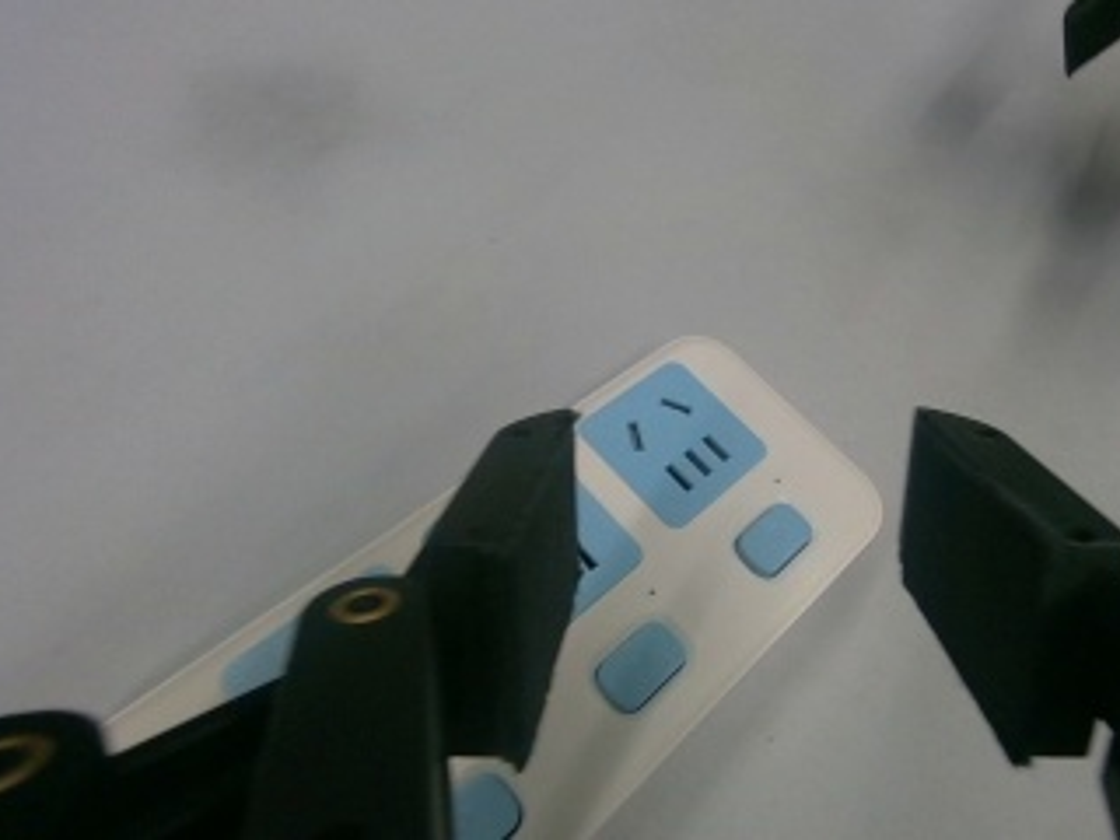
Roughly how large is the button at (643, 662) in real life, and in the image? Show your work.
True size: about 1.8 cm
Edges: (608, 699), (672, 634)
Size in the image = sqrt((672 - 608)^2 + (699 - 634)^2) = 91 px
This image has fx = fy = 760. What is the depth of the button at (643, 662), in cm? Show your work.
Depth = focal length * true size / size in the image = 760 * 1.8 / 91 = 15.0 cm
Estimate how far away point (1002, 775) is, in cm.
18.6
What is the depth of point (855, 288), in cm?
26.2
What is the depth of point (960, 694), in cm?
19.4
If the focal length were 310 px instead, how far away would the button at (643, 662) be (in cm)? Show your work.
Depth = focal length * true size / size in the image = 310 * 1.8 / 91 = 6.1 cm
